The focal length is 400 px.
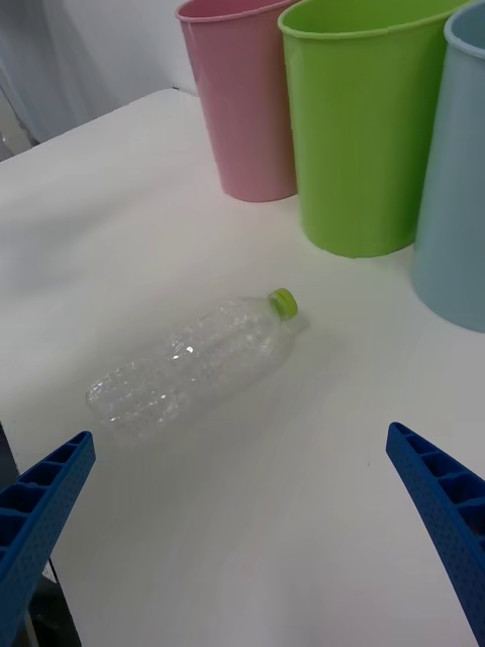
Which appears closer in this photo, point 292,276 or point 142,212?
point 292,276

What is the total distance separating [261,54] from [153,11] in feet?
2.031

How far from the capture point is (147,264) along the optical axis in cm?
51.6

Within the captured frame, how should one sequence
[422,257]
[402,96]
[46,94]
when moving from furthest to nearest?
[46,94]
[422,257]
[402,96]

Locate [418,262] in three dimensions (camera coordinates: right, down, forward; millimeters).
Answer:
(178, -63, 390)

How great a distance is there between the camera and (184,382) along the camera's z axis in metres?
0.352

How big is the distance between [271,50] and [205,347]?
32.2cm

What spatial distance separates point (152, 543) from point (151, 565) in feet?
0.049

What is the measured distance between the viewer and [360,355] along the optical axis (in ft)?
1.223

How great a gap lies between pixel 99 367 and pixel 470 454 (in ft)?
1.143

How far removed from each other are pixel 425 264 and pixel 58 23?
1497mm

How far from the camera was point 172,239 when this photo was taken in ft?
1.783

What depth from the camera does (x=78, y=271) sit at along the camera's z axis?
53.2 cm

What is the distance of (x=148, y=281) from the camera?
495 millimetres

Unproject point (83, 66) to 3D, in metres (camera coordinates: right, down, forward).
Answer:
(-0.516, -0.867, 1.305)

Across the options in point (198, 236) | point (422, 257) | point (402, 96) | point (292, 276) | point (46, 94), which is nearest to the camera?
point (402, 96)

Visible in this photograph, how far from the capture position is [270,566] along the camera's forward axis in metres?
0.275

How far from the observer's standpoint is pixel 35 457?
1.192 ft

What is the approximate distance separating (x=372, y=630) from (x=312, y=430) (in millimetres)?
138

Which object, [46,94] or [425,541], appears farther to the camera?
[46,94]

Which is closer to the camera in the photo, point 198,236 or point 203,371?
point 203,371

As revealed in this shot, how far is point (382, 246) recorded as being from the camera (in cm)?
44.2

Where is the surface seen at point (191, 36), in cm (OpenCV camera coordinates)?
(-5.2, -32.1, 43.4)
